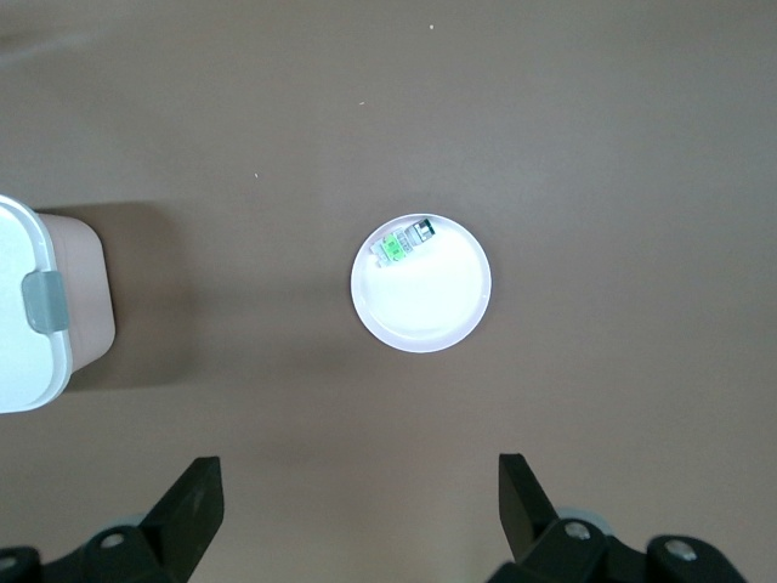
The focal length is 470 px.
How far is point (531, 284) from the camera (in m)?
0.634
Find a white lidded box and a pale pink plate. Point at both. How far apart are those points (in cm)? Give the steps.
White lidded box: at (18, 364), depth ≈ 50.3 cm
Pale pink plate: at (425, 310), depth ≈ 63.8 cm
Offset in the image plane ≈ 45.2 cm
Depth offset = 63.8 − 50.3 = 13.5 cm
Total distance = √(offset in the image plane² + depth offset²) = √(45.2² + 13.5²) = 47.2 cm
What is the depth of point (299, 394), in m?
0.663
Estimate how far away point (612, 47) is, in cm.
58.9
